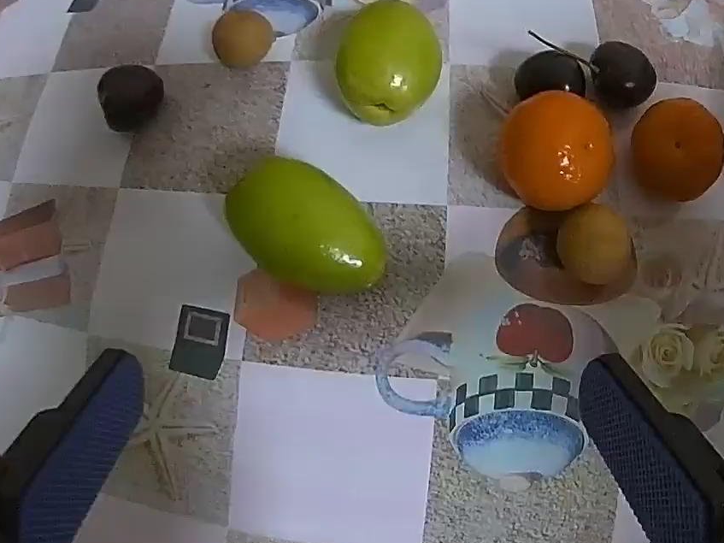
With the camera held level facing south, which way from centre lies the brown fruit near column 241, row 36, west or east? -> East
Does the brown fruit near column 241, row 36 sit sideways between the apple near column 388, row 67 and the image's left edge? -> Yes
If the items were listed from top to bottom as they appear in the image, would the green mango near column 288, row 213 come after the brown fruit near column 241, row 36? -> Yes
